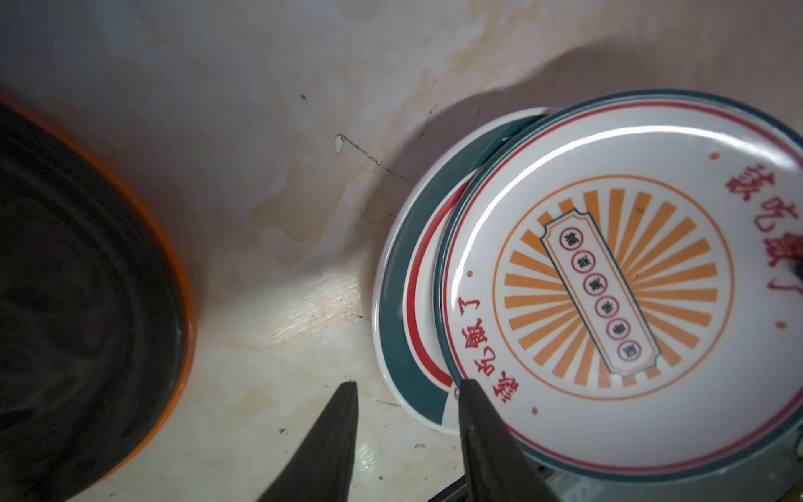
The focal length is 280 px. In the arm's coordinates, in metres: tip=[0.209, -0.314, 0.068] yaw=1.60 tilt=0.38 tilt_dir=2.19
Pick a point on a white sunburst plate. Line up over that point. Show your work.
White sunburst plate: at (620, 286)
Going straight down, the gripper lands at: (372, 331)
Offset right in the picture ≈ 0.128 m
Offset up in the picture ≈ 0.014 m
Picture right, in the arm's axes = (cos(yaw), sin(yaw)) = (cos(1.60), sin(1.60)) = (-0.029, 1.000)
Picture up, in the arm's axes = (-sin(yaw), cos(yaw)) = (-1.000, -0.029)
Move = offset right × picture right + offset up × picture up = 0.128 × (-0.029, 1.000) + 0.014 × (-1.000, -0.029) = (-0.018, 0.128) m
Target = tip + move = (0.209, -0.314) + (-0.018, 0.128) = (0.191, -0.186) m
Length of the move = √((-0.018)² + 0.128²) = 0.129 m
Lined up already (within 0.02 m)? 0.129 ≥ 0.02, so no
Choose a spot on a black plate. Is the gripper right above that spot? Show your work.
Black plate: at (93, 316)
Going straight down, the gripper lands at: (372, 331)
Offset right in the picture ≈ -0.101 m
Offset up in the picture ≈ 0.023 m
Picture right, in the arm's axes = (cos(yaw), sin(yaw)) = (cos(1.60), sin(1.60)) = (-0.029, 1.000)
Picture up, in the arm's axes = (-sin(yaw), cos(yaw)) = (-1.000, -0.029)
Move = offset right × picture right + offset up × picture up = -0.101 × (-0.029, 1.000) + 0.023 × (-1.000, -0.029) = (-0.020, -0.102) m
Target = tip + move = (0.209, -0.314) + (-0.020, -0.102) = (0.189, -0.416) m
Length of the move = √((-0.020)² + (-0.102)²) = 0.104 m
Lined up (within 0.02 m)? 0.104 ≥ 0.02, so no
